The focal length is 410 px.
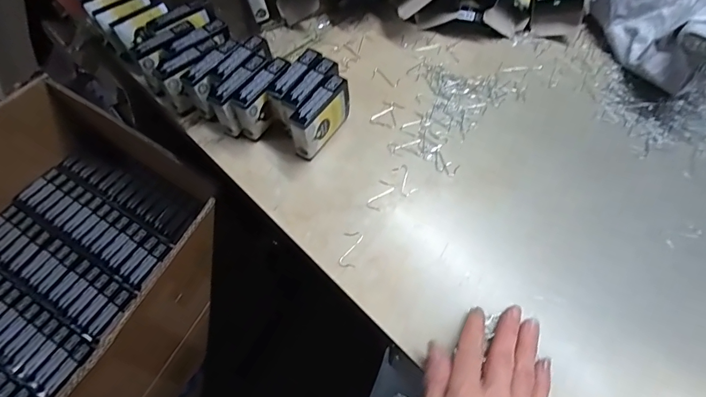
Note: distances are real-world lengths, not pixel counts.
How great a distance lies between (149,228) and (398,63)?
408 mm

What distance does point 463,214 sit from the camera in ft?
1.283

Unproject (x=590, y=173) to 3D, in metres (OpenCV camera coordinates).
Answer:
(0.243, -0.025, 0.420)

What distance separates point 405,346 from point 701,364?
0.753 ft

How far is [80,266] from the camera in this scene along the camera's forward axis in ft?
1.823

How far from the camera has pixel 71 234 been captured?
57.4cm

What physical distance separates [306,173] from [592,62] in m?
0.366

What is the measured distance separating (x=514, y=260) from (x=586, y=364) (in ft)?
0.314

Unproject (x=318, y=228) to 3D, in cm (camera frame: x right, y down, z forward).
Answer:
(-3.3, 2.9, 38.7)

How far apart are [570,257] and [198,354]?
0.494 m

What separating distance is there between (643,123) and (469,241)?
245mm

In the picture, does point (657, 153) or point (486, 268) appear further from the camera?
point (657, 153)

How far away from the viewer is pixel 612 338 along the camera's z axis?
33.1 cm

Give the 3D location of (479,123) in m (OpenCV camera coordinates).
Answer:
(0.138, -0.082, 0.447)

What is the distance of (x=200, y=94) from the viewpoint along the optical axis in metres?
0.420

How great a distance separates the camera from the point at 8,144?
56.5 cm

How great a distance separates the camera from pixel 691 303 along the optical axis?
0.344 meters

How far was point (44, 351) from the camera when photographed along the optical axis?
1.642 feet

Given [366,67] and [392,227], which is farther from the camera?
[366,67]

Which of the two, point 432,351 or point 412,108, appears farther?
point 412,108

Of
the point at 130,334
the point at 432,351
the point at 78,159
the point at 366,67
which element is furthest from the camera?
the point at 78,159

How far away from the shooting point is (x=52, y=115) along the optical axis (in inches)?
23.71

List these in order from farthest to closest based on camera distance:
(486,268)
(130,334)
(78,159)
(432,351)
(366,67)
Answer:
(78,159) > (366,67) > (130,334) > (486,268) > (432,351)
